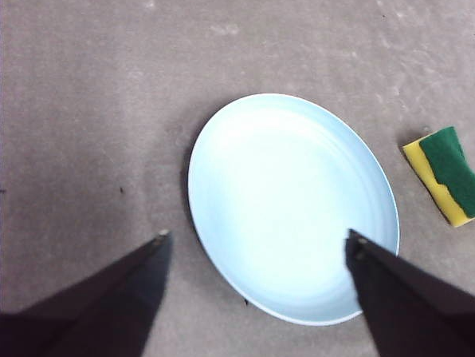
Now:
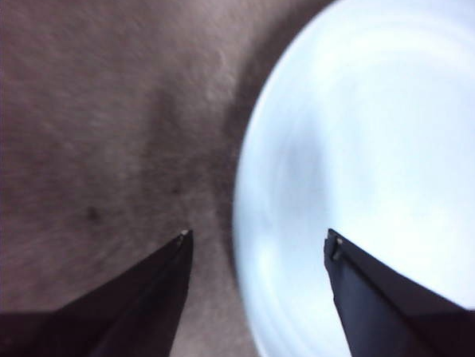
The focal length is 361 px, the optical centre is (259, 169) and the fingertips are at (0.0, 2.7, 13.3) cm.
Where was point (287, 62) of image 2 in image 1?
[211, 128]
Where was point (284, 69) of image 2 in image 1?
[209, 130]
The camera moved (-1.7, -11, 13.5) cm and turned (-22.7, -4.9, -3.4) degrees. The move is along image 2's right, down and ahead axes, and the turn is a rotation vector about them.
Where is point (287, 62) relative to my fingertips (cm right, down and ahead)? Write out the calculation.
In image 1: (211, 128)
Lens distortion: small
With the camera's turn undone = (211, 128) rotated by (22.7, 4.9, 3.4) degrees = (246, -34)
Parallax in y = -34 - 62 = -96 px
Pixels from centre = -34 - 169 = -203 px
Depth = (focal length * move down - pixels from centre * move ahead) / parallax = (361 * (-11) - (-203) * 13.5) / (-96) = (-3971 - (-2740.5)) / (-96) = -1230.5 / (-96) = 12.8 cm
Right of the camera = (x - centre x) * depth / focal length = (287 - 259) * 12.8 / 361 = 1.0 cm
Down from the camera = (y - centre y) * depth / focal length = (62 - 169) * 12.8 / 361 = -3.8 cm
Offset = (right, down, depth) - fingertips = (1.0, -3.8, 12.8) - (0.0, 2.7, 13.3) = (1.0, -6.5, -0.5) cm
Would closing now pinch that exact spot? no
